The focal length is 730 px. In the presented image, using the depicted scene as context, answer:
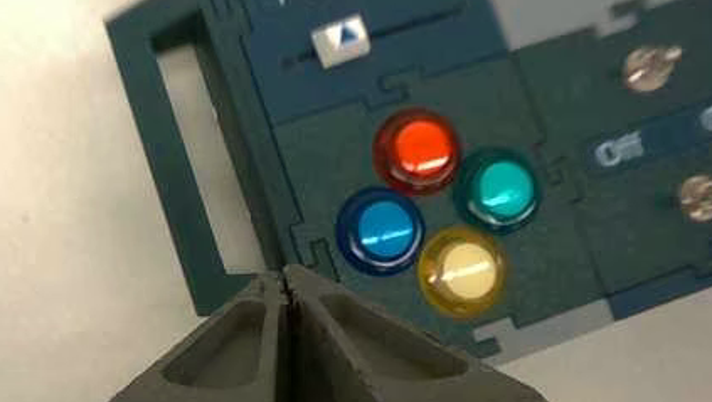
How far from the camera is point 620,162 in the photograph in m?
0.297

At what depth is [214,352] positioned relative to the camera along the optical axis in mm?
97

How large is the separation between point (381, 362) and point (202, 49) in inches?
8.47

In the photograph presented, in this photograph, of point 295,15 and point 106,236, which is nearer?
point 295,15

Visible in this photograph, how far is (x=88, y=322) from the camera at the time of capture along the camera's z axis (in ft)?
1.075

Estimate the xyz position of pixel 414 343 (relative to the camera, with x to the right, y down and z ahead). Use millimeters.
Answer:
(7, 19, 102)

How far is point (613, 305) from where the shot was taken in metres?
0.290

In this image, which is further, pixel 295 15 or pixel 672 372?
pixel 672 372

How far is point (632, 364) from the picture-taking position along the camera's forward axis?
382mm

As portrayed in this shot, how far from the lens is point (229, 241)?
33.3 centimetres

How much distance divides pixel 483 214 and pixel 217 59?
4.44 inches

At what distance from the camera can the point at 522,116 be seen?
291 mm

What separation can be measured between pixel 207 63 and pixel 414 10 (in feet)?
0.274

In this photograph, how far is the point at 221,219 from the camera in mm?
334

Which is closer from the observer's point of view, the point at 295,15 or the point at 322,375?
the point at 322,375

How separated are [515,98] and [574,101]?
0.023m

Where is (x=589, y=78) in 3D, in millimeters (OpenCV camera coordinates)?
(89, -48, 299)

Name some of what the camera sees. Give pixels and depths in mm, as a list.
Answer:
- toggle switches [648,68]: 304 mm
- bottom slider [344,41]: 266 mm
